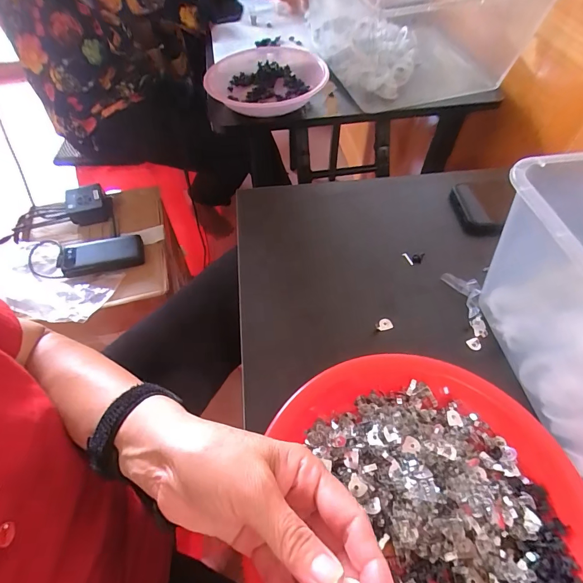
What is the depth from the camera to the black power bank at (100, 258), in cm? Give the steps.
Opposite edges: (56, 265), (144, 248)
True size across the line of sight ≈ 18.0 cm
Apparent size = √((144 − 56)² + (265 − 248)²) = 90 px
Focal length ≈ 360 px
Depth = focal length × true size / apparent size = 360 × 18.0 / 90 = 72.0 cm
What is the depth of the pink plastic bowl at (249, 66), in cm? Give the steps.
Opposite edges: (203, 86), (329, 76)
True size across the line of sight ≈ 20.0 cm
Apparent size = √((329 − 203)² + (86 − 76)²) = 126 px
Depth = focal length × true size / apparent size = 360 × 20.0 / 126 = 57.1 cm
